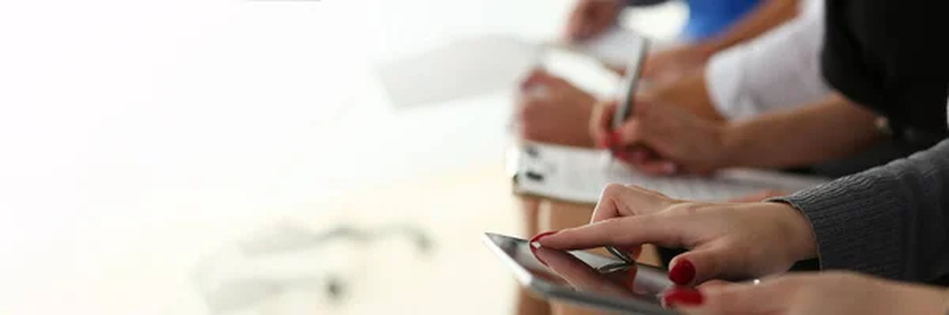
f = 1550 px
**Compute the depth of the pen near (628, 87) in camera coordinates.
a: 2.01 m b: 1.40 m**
b

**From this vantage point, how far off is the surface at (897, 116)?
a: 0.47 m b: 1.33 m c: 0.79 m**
b

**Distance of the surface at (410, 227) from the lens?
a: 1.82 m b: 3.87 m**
a

